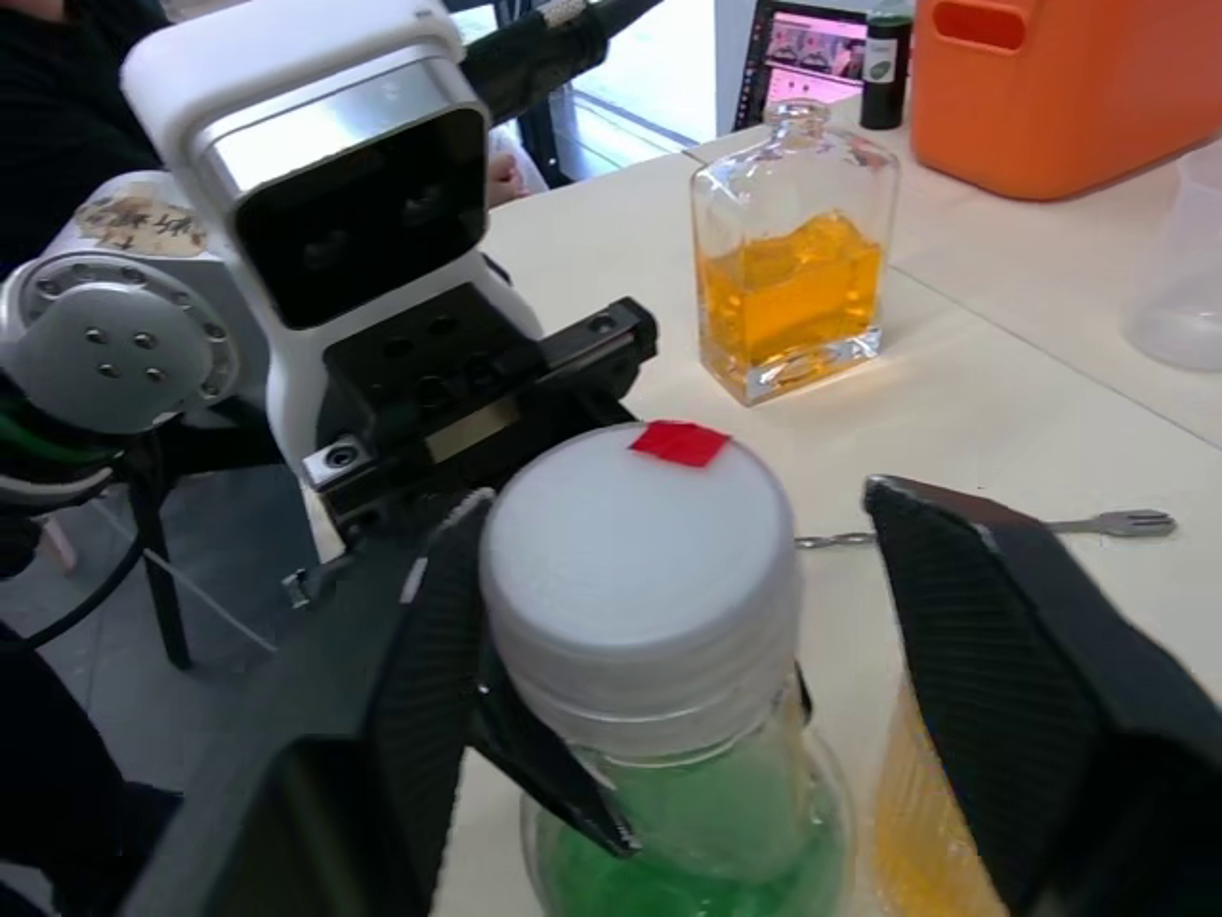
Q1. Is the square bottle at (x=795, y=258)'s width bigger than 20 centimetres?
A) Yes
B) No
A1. B)

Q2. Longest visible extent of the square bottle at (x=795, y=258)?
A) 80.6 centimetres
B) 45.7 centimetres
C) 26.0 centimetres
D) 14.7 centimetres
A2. D)

